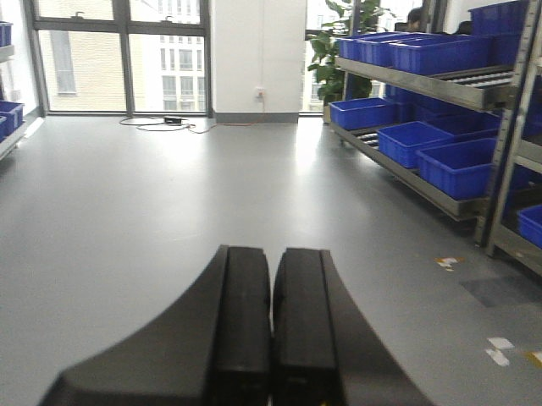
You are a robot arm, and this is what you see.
### is the surface at (345,240) more distant from the lens than the surface at (230,293)
Answer yes or no.
yes

### is the surface at (189,224) more distant from the lens than the surface at (133,150)
Answer yes or no.
no

### is the surface at (318,381) more distant from the lens than the surface at (72,237)
Answer yes or no.
no

### In this picture, how far from the camera is the surface at (410,222) (feet)? Tell me briefly.
The depth is 7.3 feet.

### For the log: distance between the surface at (189,224) and the surface at (410,222) (feet)? Tell me briefly.
That's roughly 3.8 feet.

### The surface at (133,150) and the surface at (230,293): distance (feet)? Tell me briefly.
11.3 feet or so.

### How far from the surface at (345,240) is the surface at (72,237) (feet)? Tell me briefly.
Around 4.3 feet, point to point.

